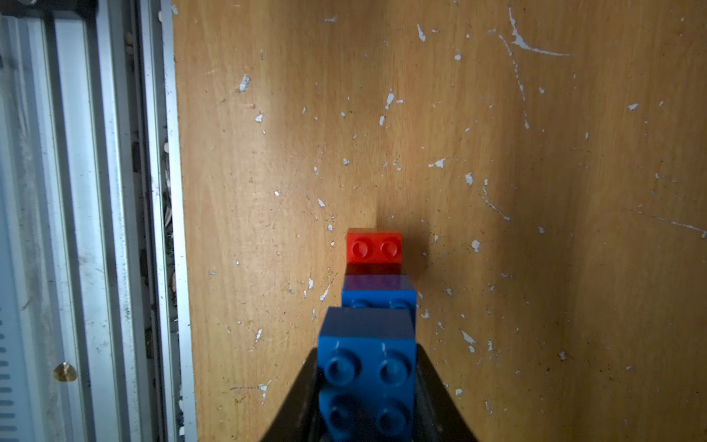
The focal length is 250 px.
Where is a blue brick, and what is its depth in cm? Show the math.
Location: (366, 352)
Endpoints: (323, 374), (414, 375)
Size in pixels = √((414 - 323)² + (375 - 374)²) = 91 px
Physical size ≈ 2.6 cm
Depth = focal length × physical size / size in pixels = 250 × 2.6 / 91 = 7.1 cm
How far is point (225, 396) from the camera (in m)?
0.21
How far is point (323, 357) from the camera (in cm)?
7.2
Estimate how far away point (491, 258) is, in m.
0.20
